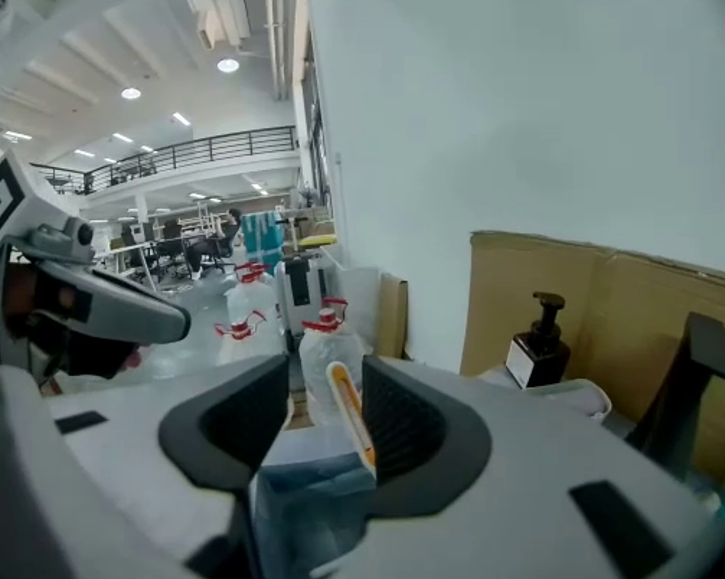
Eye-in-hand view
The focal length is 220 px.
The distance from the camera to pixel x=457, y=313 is 0.61 m.
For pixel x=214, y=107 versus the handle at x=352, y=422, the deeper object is pixel x=214, y=107.
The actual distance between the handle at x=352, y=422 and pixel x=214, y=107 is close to 7.00 m.
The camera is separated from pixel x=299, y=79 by 3.65 m.
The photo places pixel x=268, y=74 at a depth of 3.66 m.
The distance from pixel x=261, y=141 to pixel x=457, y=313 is 6.43 m.
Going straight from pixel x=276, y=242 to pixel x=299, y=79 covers 4.84 m.
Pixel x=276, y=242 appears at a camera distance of 2.11 m.
